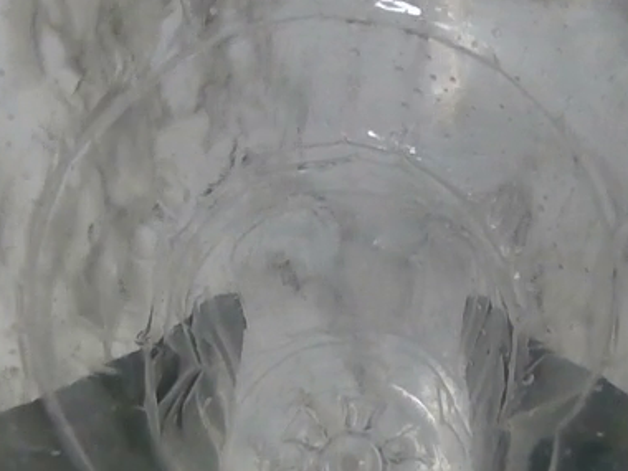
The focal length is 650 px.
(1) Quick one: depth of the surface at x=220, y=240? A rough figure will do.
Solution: About 0.28 m from the camera.
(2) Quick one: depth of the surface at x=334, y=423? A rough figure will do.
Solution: About 0.26 m from the camera.
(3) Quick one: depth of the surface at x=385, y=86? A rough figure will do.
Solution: About 0.26 m from the camera.
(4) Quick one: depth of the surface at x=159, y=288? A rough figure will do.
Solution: About 0.30 m from the camera.
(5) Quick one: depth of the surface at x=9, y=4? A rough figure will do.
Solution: About 0.33 m from the camera.
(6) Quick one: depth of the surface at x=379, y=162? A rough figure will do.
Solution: About 0.26 m from the camera.
